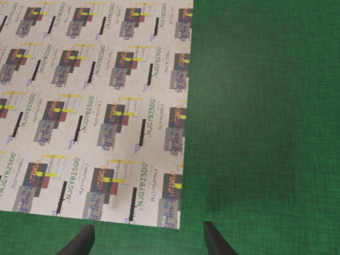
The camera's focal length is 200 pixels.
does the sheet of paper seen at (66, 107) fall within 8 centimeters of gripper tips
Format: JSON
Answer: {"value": false}
